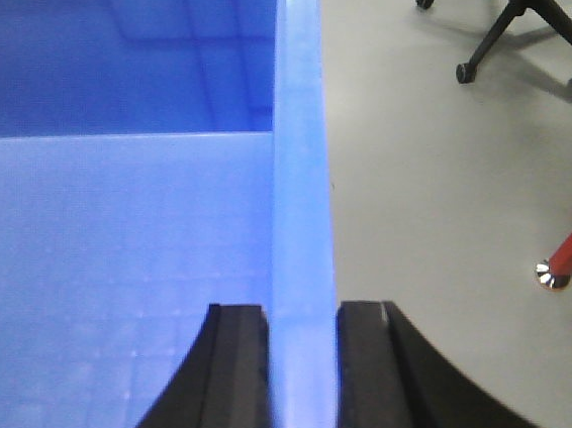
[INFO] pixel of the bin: (114, 256)
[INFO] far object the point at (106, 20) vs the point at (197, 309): the point at (197, 309)
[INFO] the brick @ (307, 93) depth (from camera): brick not found
